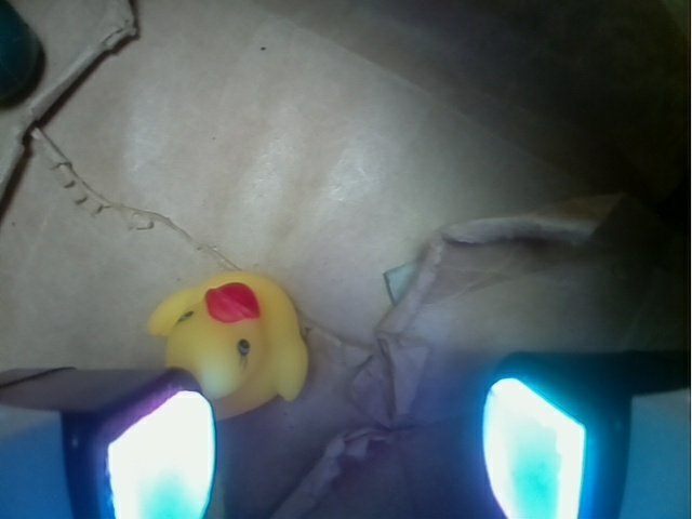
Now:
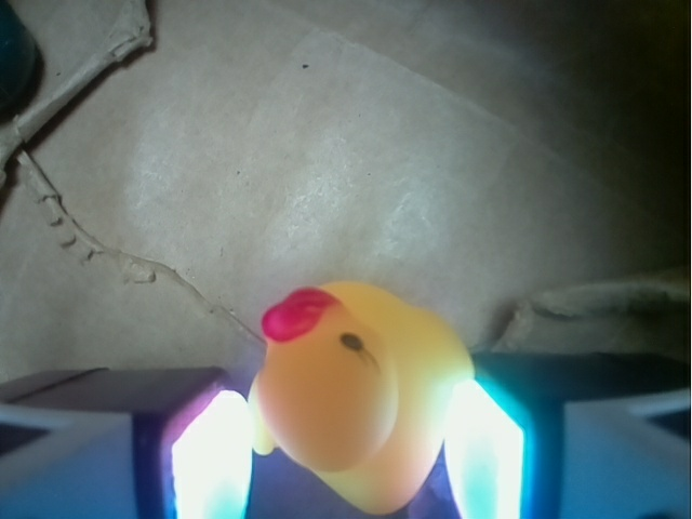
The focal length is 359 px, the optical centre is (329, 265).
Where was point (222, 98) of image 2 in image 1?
[197, 78]
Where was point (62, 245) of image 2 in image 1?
[75, 203]
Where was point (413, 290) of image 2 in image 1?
[353, 224]
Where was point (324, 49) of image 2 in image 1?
[278, 33]
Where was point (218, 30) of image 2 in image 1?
[191, 20]
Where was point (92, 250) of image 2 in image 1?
[101, 205]
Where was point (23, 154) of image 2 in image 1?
[36, 130]
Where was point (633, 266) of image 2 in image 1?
[525, 201]
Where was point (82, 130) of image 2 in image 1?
[84, 108]
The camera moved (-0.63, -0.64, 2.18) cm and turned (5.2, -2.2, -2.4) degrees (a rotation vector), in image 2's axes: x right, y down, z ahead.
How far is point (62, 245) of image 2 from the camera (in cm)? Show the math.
Match in image 1: (75, 203)
Lens distortion: too large to triangulate
Estimated depth ≈ 7.1 cm
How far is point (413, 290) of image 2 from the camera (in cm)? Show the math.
Match in image 1: (353, 224)
Lens distortion: small
With the camera's turn undone = (353, 224) rotated by (-5.2, 2.2, 2.4) degrees = (368, 258)
Shift in x = 368 − 413 = -45 px
Pixels from centre = 368 − 329 = 39 px
Depth = (focal length × move right − pixels from centre × move ahead) / shift = (359 × (-0.63) − 39 × 2.18) / (-45) = (-226.17 − 85.02) / (-45) = -311.19 / (-45) = 6.9 cm
